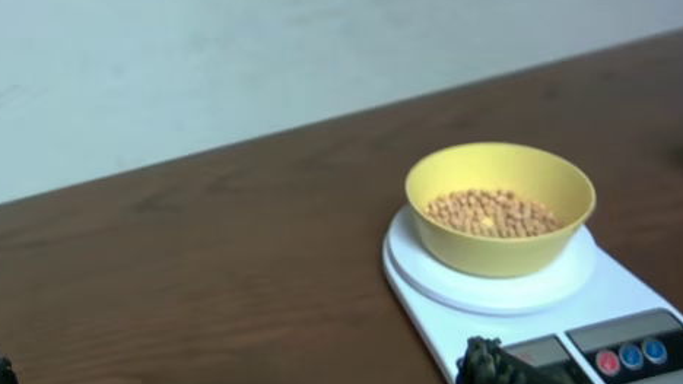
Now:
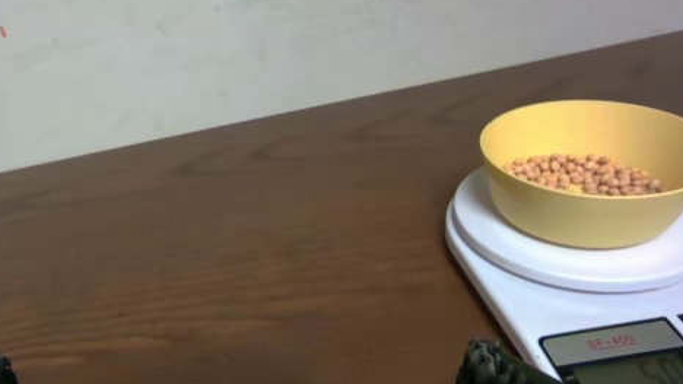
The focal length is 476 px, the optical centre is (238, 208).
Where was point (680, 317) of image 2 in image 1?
[566, 333]
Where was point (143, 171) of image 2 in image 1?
[107, 207]
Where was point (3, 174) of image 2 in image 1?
out of view
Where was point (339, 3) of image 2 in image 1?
[283, 41]
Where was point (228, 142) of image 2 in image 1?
[186, 174]
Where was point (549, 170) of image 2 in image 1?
[467, 204]
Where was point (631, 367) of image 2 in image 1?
hidden
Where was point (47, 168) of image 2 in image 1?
[11, 207]
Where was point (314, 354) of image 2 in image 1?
[272, 383]
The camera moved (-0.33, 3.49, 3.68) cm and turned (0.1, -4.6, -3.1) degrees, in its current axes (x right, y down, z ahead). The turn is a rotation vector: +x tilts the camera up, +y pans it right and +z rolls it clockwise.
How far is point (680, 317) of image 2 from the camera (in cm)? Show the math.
Same point in image 1: (566, 333)
Lens distortion: small
Without the rotation = (566, 333) rotated by (-0.1, 4.6, 3.1) degrees = (618, 361)
Parallax in x = 618 - 680 = -62 px
Pixels from centre = 618 - 238 = 380 px
Depth = (focal length * move right - pixels from centre * move ahead) / parallax = (476 * (-0.33) - 380 * 3.68) / (-62) = (-157.08 - 1398.4) / (-62) = -1555.48 / (-62) = 25.1 cm
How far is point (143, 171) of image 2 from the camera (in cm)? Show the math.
Same point in image 1: (107, 207)
Lens distortion: small
Without the rotation = (107, 207) rotated by (-0.1, 4.6, 3.1) degrees = (148, 202)
Parallax in y = 202 - 171 = 31 px
Pixels from centre = 202 - 208 = -6 px
Depth = (focal length * move down - pixels from centre * move ahead) / parallax = (476 * 3.49 - (-6) * 3.68) / 31 = (1661.24 - (-22.08)) / 31 = 1683.32 / 31 = 54.3 cm
